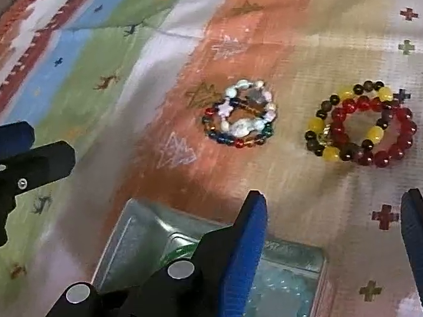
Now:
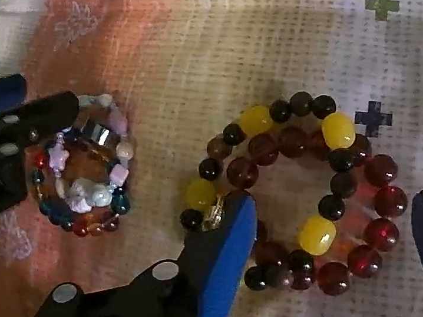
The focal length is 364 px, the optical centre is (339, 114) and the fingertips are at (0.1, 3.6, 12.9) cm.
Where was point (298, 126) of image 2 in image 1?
[366, 96]
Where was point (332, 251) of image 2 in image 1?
[381, 144]
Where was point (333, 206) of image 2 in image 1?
[382, 122]
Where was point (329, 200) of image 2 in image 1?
[380, 120]
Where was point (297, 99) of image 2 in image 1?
[366, 83]
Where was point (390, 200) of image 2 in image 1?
[409, 126]
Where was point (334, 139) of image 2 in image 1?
[384, 98]
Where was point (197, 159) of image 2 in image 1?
[314, 110]
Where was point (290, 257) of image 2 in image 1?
[361, 147]
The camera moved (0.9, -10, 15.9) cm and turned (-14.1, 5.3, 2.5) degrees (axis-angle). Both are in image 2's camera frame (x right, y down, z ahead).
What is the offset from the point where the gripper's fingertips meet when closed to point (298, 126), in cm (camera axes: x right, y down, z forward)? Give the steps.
In image 1: (366, 96)
Lens distortion: small
Without the rotation = (366, 96) rotated by (14.1, -5.3, -2.5) degrees = (330, 3)
Parallax in y = 3 - 126 = -123 px
Pixels from centre = 3 - 114 = -111 px
Depth = (focal length × move down - pixels from centre × move ahead) / parallax = (364 × (-10) - (-111) × 15.9) / (-123) = (-3640 - (-1764.9)) / (-123) = -1875.1 / (-123) = 15.2 cm
Right of the camera = (x - centre x) × depth / focal length = (298 - 339) × 15.2 / 364 = -1.7 cm
Down from the camera = (y - centre y) × depth / focal length = (126 - 114) × 15.2 / 364 = 0.5 cm
From the fingertips = (right, down, depth) - fingertips = (-1.7, 0.5, 15.2) - (0.1, 3.6, 12.9) = (-1.8, -3.1, 2.3) cm
Would the fingertips close on that exact spot? no
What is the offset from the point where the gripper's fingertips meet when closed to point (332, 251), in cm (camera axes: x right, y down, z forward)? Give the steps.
In image 1: (381, 144)
Lens distortion: small
Without the rotation = (381, 144) rotated by (14.1, -5.3, -2.5) degrees = (347, 53)
Parallax in y = 53 - 251 = -198 px
Pixels from centre = 53 - 114 = -61 px
Depth = (focal length × move down - pixels from centre × move ahead) / parallax = (364 × (-10) - (-61) × 15.9) / (-198) = (-3640 - (-969.9)) / (-198) = -2670.1 / (-198) = 13.5 cm
Right of the camera ≈ -0.3 cm
Down from the camera ≈ 5.4 cm
From the fingertips = (right, down, depth) - fingertips = (-0.3, 5.4, 13.5) - (0.1, 3.6, 12.9) = (-0.4, 1.8, 0.6) cm
Would the fingertips close on that exact spot? no
